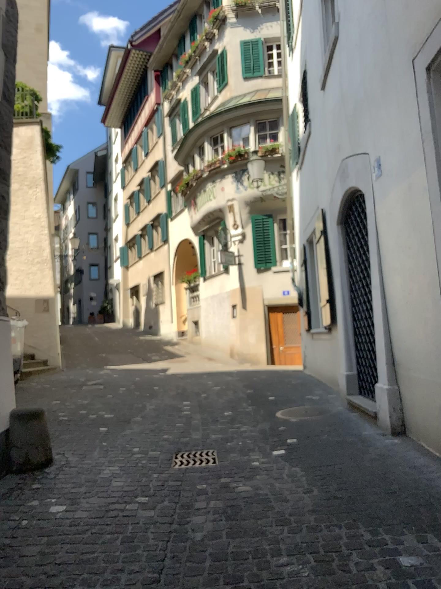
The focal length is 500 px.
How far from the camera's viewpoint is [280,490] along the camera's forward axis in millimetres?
3277

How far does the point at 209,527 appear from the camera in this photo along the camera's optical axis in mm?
2795

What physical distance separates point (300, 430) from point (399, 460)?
1.27m

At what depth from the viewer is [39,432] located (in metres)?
4.07

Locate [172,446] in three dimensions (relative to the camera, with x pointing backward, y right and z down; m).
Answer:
(-4.49, -0.45, 1.39)

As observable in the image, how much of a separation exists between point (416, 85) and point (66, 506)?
12.0ft

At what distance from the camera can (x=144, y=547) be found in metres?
2.60

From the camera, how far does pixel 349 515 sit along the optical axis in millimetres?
2805

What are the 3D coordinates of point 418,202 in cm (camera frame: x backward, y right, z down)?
(-356, 141, -65)

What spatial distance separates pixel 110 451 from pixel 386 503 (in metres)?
2.45

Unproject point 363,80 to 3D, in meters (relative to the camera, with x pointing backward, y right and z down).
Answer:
(-4.71, 1.34, -2.01)

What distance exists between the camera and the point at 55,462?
408 cm

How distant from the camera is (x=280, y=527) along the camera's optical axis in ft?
8.98

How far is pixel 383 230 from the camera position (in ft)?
14.2

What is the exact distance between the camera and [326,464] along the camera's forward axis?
3.71 m
